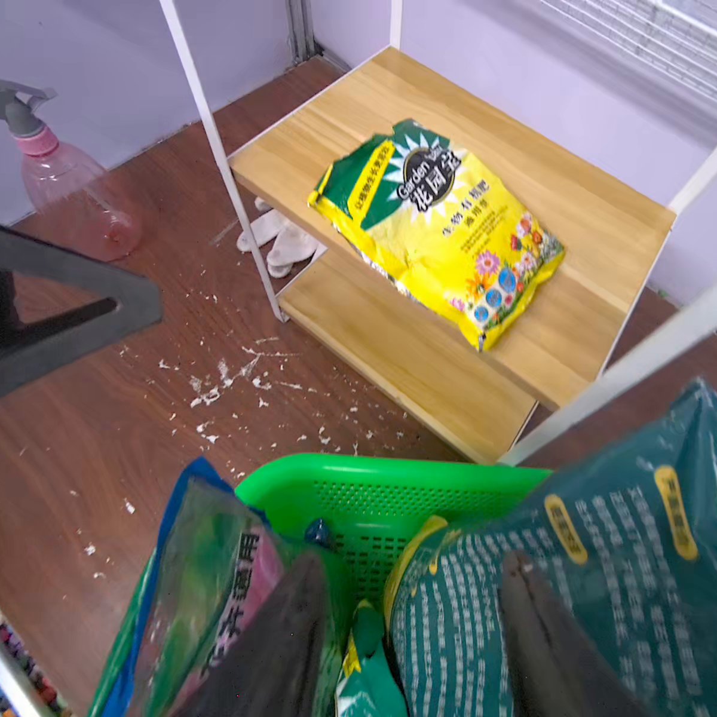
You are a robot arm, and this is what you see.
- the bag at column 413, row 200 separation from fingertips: 20.3 cm
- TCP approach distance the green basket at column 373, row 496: 18.9 cm
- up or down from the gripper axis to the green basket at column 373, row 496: down
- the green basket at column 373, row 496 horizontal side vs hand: left
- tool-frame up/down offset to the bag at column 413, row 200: 5.4 cm up
